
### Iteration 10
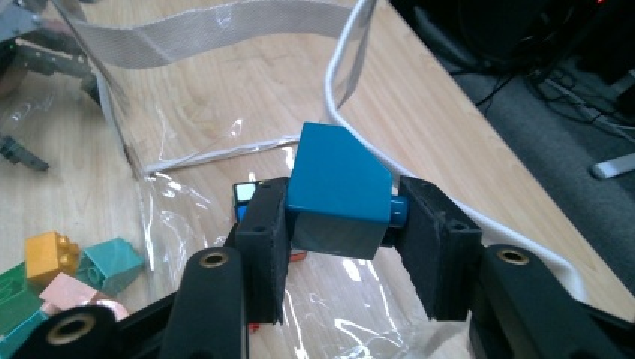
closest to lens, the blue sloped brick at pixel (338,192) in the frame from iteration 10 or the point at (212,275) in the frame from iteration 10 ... point at (212,275) in the frame from iteration 10

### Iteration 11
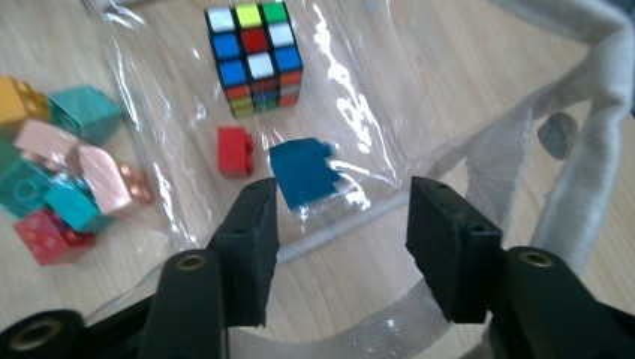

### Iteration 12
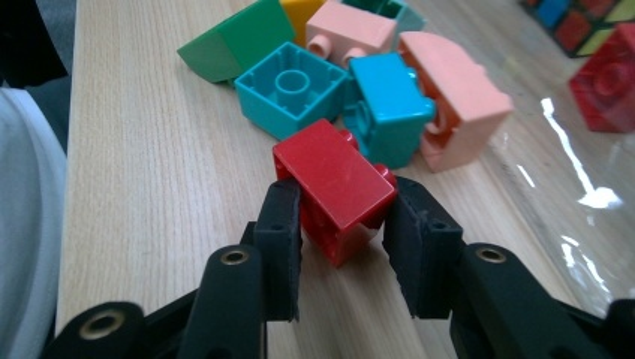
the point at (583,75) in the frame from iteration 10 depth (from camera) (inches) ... 65.8

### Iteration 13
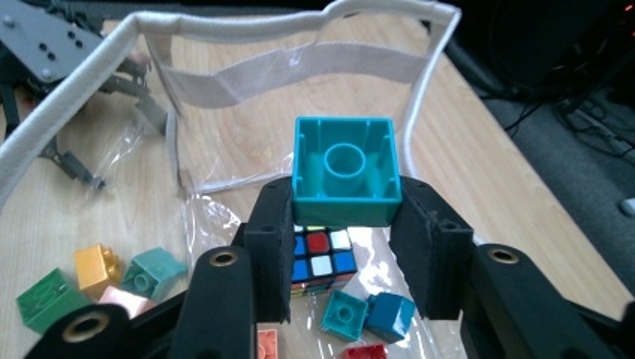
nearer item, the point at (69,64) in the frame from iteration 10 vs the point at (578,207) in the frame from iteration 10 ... point at (69,64) in the frame from iteration 10
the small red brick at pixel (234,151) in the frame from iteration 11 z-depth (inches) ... 8.9
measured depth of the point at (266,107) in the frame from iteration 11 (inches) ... 10.2
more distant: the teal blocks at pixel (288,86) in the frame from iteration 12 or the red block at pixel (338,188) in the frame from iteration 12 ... teal blocks
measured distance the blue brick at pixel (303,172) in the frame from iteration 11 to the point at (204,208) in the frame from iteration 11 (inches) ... 3.2
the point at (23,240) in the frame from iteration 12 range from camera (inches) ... 6.0
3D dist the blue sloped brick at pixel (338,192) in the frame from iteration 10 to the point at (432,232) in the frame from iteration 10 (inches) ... 1.1
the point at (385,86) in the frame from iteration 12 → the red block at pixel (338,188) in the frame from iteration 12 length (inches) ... 2.0
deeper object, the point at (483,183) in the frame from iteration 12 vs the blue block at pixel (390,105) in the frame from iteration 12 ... point at (483,183) in the frame from iteration 12
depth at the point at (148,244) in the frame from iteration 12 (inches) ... 4.5
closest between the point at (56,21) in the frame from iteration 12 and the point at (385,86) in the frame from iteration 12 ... point at (385,86) in the frame from iteration 12
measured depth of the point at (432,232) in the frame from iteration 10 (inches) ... 3.0
